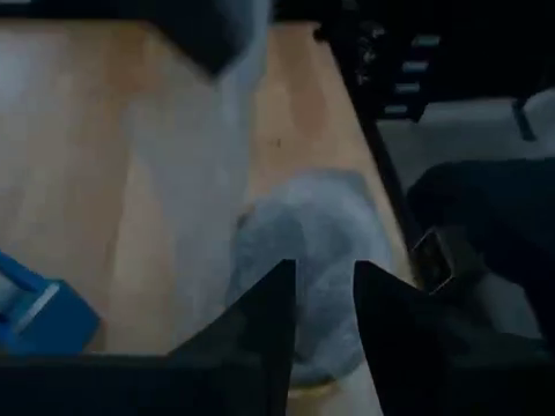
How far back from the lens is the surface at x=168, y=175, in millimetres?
366 millimetres
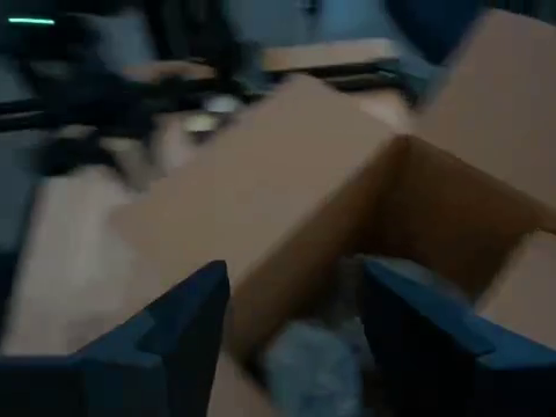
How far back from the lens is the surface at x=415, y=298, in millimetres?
81 millimetres
